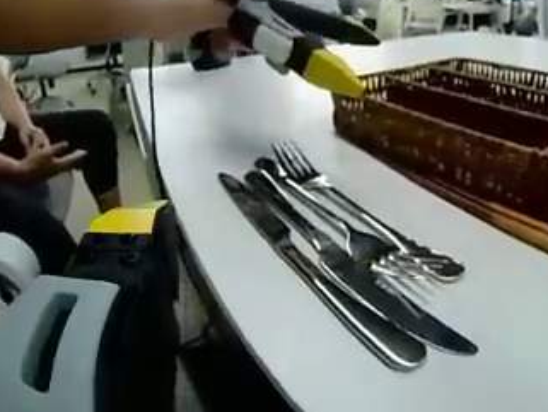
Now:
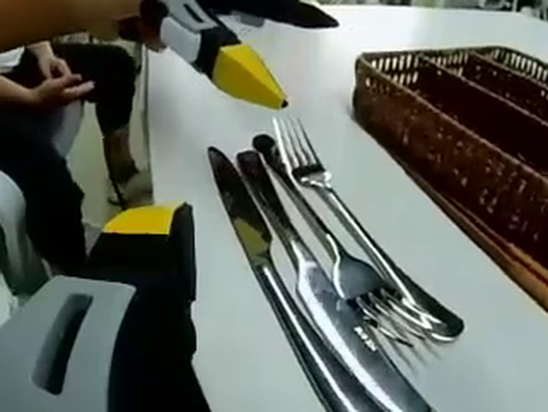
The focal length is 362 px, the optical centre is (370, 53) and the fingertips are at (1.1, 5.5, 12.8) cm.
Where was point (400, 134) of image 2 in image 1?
[380, 139]
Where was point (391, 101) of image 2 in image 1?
[368, 114]
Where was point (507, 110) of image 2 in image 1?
[470, 104]
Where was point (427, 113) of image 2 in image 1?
[402, 116]
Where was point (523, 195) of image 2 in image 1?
[493, 165]
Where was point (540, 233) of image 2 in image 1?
[513, 191]
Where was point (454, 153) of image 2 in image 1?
[430, 144]
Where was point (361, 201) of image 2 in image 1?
[357, 192]
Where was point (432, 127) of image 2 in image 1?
[408, 126]
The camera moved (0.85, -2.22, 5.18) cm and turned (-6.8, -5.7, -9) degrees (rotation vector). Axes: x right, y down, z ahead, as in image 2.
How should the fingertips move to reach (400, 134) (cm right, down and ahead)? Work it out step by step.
Same point in image 1: (380, 139)
Lens distortion: small
Corrected for the turn = (380, 139) rotated by (6.8, 5.7, 9) degrees = (405, 98)
Shift in y = 98 - 134 = -36 px
Pixels from centre = 98 - 53 = 45 px
Depth = (focal length * move down - pixels from centre * move ahead) / shift = (362 * (-2.22) - 45 * 5.18) / (-36) = (-803.64 - 233.1) / (-36) = -1036.74 / (-36) = 28.8 cm
Right of the camera = (x - centre x) * depth / focal length = (400 - 370) * 28.8 / 362 = 2.4 cm
Down from the camera = (y - centre y) * depth / focal length = (134 - 53) * 28.8 / 362 = 6.4 cm
From the fingertips = (right, down, depth) - fingertips = (2.4, 6.4, 28.8) - (1.1, 5.5, 12.8) = (1.3, 0.9, 16.0) cm
Would the fingertips close on that exact spot? no
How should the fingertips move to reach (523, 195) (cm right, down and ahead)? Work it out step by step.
Same point in image 1: (493, 165)
Lens distortion: too large to triangulate
Estimated depth ~ 19.1 cm
Right of the camera ~ 9.1 cm
Down from the camera ~ 8.6 cm
From the fingertips = (right, down, depth) - fingertips = (9.1, 8.6, 19.1) - (1.1, 5.5, 12.8) = (8.0, 3.1, 6.3) cm
Would the fingertips close on that exact spot? no
